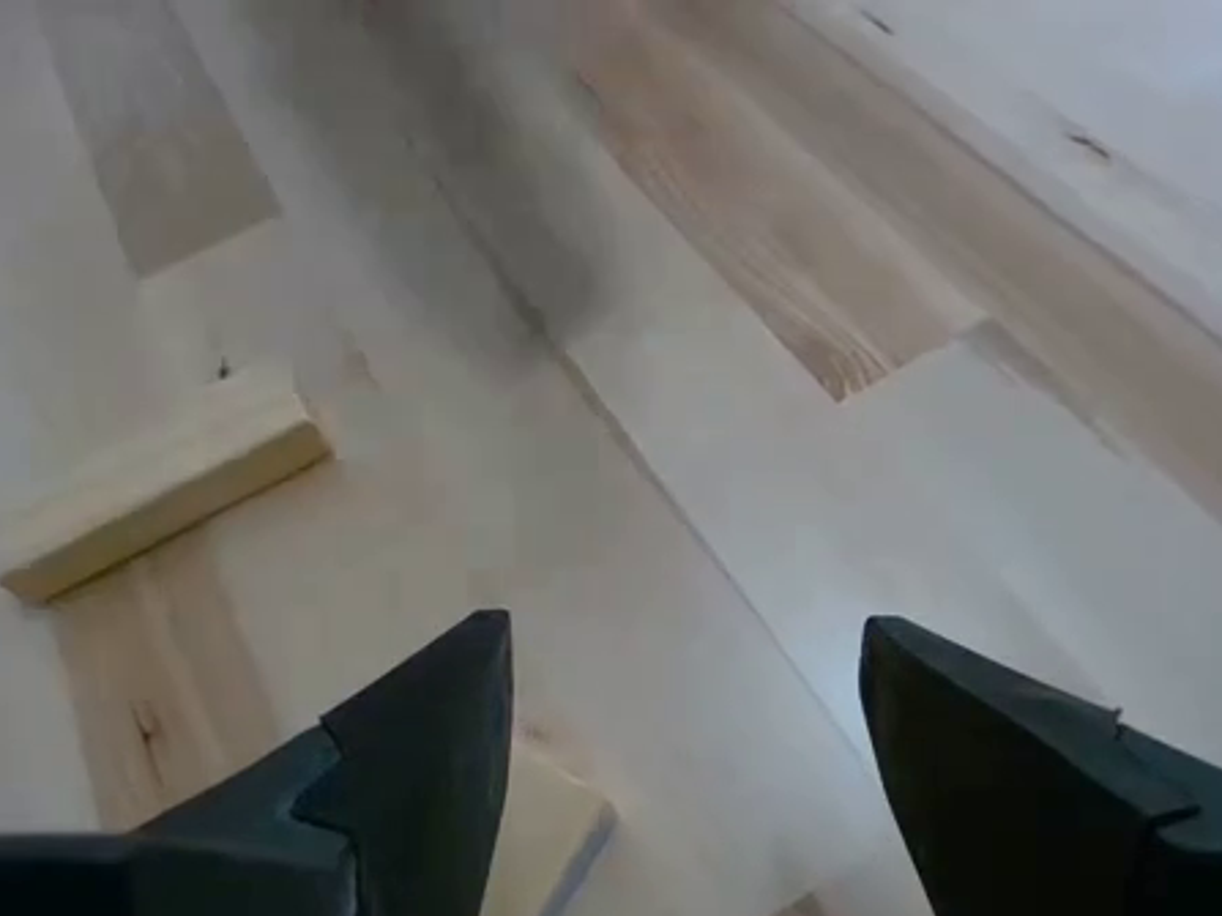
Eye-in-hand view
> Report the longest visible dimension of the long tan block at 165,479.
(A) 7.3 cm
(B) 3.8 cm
(A)
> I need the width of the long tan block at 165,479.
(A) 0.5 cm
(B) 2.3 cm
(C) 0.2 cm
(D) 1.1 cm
(B)
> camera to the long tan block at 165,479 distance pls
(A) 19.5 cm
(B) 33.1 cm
(A)
